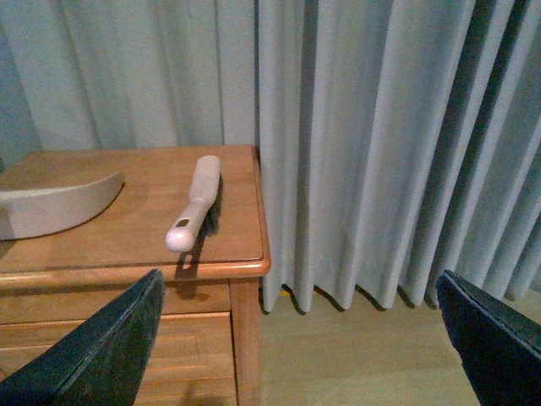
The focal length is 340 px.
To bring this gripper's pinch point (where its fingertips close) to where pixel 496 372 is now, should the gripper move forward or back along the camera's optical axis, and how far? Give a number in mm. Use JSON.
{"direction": "back", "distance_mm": 23}

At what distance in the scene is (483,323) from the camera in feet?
0.263

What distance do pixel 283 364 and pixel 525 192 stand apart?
809 millimetres

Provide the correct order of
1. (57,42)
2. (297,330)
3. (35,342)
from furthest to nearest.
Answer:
(297,330), (57,42), (35,342)

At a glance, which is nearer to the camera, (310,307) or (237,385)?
(237,385)

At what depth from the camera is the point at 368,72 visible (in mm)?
703

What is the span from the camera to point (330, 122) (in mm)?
763

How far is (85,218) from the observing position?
0.505m

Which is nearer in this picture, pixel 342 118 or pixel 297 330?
pixel 342 118

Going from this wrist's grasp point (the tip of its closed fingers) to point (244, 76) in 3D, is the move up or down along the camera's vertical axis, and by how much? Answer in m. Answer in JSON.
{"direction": "up", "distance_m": 0.297}

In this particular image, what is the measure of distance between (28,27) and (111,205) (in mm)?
383

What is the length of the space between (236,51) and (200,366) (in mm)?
592

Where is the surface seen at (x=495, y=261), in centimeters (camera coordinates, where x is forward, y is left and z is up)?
(103.9, -70.2, -17.1)

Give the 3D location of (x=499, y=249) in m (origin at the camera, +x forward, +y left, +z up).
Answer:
(1.017, -0.697, -0.131)

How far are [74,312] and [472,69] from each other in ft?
2.758

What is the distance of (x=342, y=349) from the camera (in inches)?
38.38

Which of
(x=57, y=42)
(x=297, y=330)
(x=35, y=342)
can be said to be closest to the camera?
(x=35, y=342)

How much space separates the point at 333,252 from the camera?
39.75 inches

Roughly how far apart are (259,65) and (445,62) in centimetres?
37.6

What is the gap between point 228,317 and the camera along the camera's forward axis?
490 mm

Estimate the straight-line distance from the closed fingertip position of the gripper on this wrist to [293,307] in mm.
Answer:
1056

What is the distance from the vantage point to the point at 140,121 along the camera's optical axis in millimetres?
733

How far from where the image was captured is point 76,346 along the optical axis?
0.225 feet

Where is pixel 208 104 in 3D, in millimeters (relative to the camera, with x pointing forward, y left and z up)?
(748, 138, 228)

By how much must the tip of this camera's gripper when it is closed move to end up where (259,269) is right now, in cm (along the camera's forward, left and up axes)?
(33.1, 2.1, -5.8)

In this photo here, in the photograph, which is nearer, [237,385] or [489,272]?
[237,385]

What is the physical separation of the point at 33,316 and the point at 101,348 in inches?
19.44
